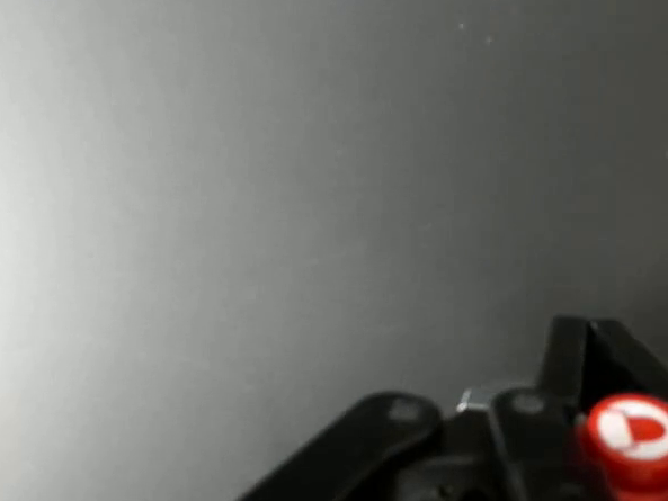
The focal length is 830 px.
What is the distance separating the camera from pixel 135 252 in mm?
183

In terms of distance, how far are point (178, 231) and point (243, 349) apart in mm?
29

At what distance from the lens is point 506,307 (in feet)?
0.570

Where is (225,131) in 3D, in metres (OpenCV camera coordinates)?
(-0.022, -0.024, 0.175)

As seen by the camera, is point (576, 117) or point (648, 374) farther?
point (576, 117)

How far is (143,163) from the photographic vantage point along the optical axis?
0.179 meters

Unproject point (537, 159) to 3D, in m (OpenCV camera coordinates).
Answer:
(0.042, -0.019, 0.167)

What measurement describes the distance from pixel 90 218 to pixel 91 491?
6.4 cm

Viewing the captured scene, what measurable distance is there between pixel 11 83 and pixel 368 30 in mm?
74

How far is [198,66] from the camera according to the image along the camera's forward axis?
0.569ft

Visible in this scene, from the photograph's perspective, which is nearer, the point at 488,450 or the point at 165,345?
the point at 488,450

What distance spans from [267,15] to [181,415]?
0.089m

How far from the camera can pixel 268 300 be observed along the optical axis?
18.1 cm

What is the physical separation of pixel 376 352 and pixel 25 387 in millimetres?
79

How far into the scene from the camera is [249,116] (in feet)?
0.571

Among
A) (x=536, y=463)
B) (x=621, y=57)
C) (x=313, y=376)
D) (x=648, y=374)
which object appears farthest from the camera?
(x=313, y=376)

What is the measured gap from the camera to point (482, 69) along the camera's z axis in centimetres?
16.5

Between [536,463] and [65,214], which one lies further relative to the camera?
[65,214]

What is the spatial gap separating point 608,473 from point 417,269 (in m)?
0.069

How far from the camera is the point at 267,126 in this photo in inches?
6.84

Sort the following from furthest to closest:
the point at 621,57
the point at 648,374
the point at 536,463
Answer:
1. the point at 621,57
2. the point at 648,374
3. the point at 536,463

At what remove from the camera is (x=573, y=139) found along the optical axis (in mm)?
165

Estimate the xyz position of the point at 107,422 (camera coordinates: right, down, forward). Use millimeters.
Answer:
(-50, 39, 193)
